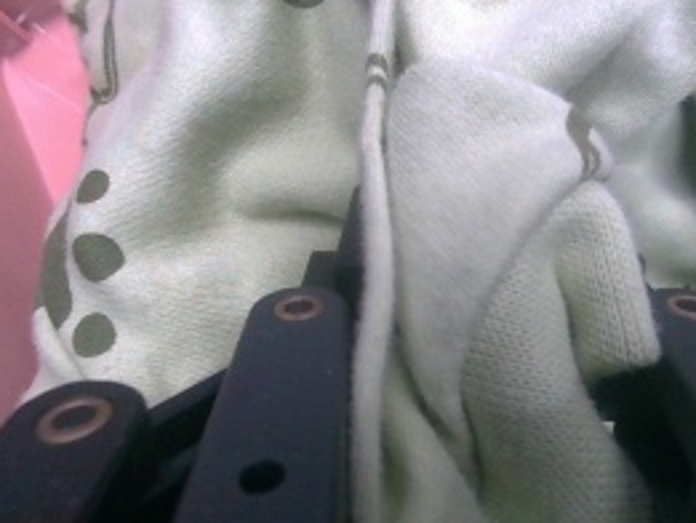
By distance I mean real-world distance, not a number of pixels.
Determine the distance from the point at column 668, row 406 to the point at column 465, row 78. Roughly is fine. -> around 2 inches
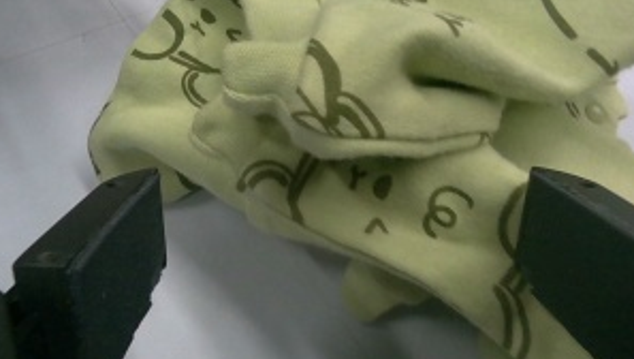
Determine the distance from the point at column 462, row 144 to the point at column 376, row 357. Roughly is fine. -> around 4 inches
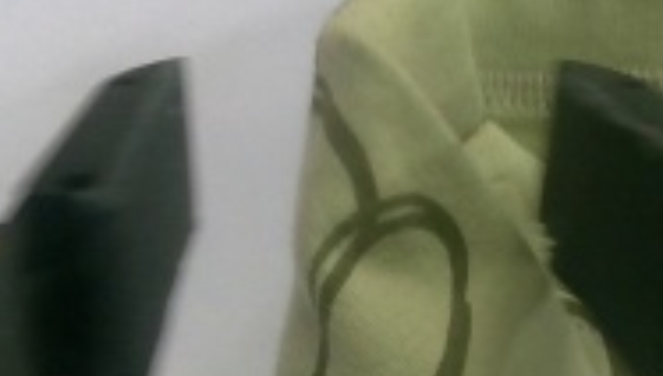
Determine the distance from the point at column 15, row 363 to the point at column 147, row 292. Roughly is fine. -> around 1 inch
